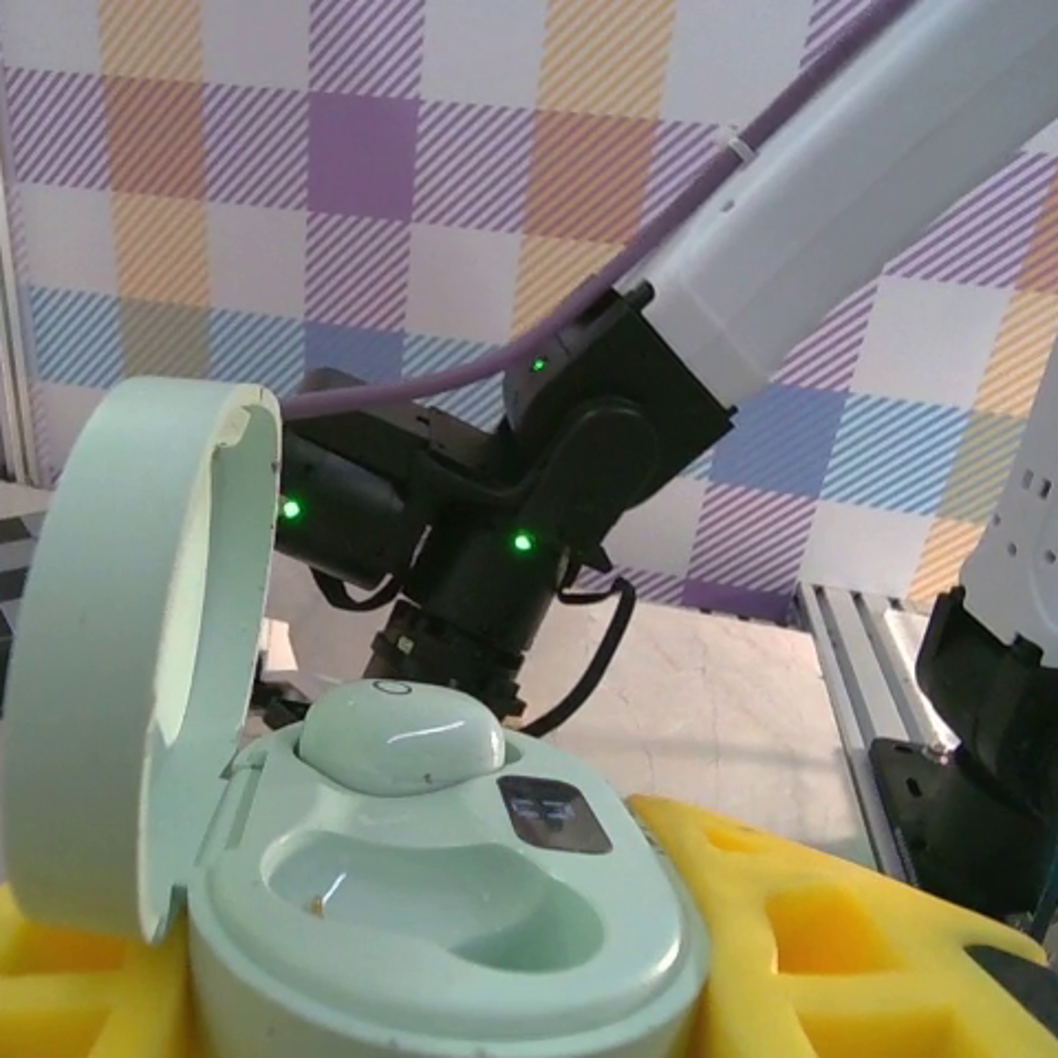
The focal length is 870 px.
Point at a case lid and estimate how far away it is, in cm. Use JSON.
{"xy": [131, 671], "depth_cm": 5.3}
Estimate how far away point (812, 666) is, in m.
0.60
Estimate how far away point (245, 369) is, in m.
0.77
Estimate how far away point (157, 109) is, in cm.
69.3
